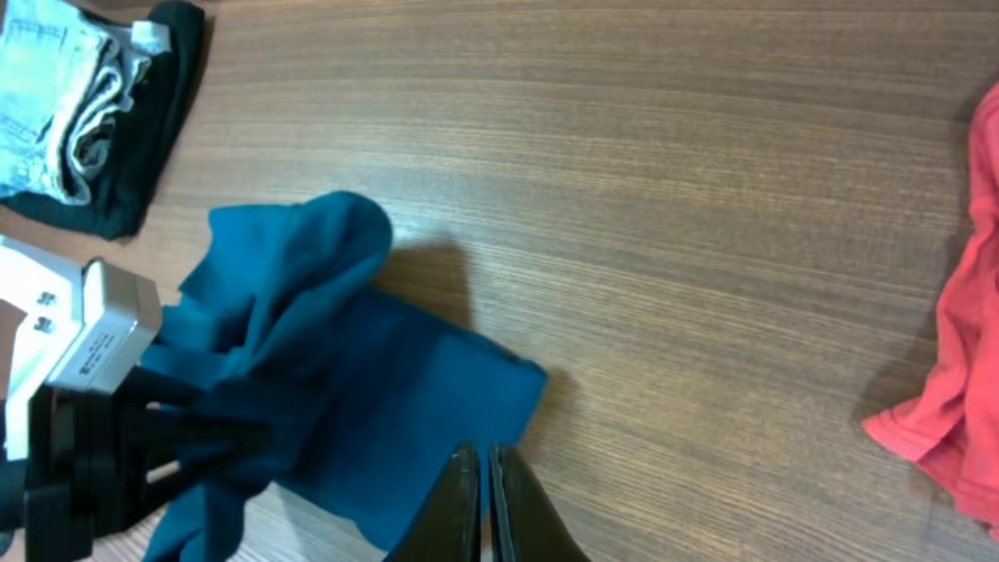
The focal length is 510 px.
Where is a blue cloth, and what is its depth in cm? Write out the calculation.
Location: (314, 358)
Opposite edges: (339, 192), (347, 517)
Size in pixels = √((347 − 339)² + (517 − 192)²) = 325 px
True size ≈ 22.1 cm
Depth = focal length × true size / size in pixels = 510 × 22.1 / 325 = 34.7 cm
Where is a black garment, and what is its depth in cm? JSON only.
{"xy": [147, 127], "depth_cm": 53.5}
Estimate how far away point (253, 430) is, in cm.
27.9
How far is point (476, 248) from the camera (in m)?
0.379
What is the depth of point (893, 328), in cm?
27.2
